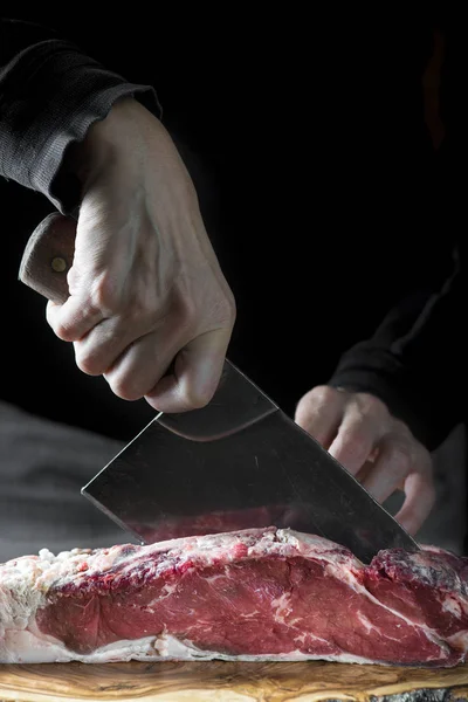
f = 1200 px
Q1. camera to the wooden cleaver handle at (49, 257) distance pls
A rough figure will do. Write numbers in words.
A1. fifty-six centimetres

